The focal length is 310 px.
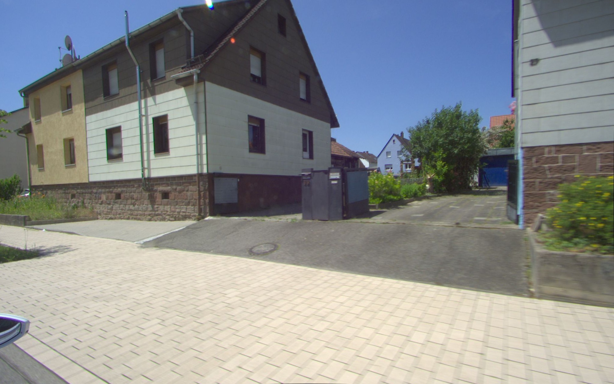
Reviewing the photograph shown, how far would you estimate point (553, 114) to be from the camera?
5917 millimetres

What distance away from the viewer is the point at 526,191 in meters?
6.19

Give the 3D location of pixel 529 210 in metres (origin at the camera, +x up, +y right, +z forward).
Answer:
(-0.23, 4.37, 6.18)

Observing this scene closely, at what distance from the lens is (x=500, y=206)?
10020 millimetres

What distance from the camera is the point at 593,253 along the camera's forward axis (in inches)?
147

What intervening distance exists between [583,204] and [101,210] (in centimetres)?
1815

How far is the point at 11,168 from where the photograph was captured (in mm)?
27660

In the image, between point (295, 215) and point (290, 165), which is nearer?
point (295, 215)

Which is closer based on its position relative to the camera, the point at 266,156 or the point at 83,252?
the point at 83,252

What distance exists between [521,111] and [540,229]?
9.74 ft

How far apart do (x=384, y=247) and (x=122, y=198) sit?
13293 mm

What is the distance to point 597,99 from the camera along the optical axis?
5.59 meters

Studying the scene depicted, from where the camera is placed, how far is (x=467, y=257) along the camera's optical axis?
543 cm

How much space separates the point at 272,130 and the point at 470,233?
32.1 ft

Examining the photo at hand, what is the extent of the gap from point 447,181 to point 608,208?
1287 cm

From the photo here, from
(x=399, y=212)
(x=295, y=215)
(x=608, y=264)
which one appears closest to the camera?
(x=608, y=264)

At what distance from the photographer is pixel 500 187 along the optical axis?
22.1m

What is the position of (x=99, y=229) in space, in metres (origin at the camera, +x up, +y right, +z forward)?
(-1.11, -7.62, 11.53)

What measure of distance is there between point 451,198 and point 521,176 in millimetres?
7689

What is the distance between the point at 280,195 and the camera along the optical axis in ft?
48.0

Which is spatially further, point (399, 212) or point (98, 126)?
point (98, 126)

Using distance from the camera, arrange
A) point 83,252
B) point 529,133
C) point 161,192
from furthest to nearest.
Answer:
point 161,192
point 83,252
point 529,133

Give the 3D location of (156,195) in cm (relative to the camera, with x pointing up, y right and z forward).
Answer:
(11, -628, 1304)
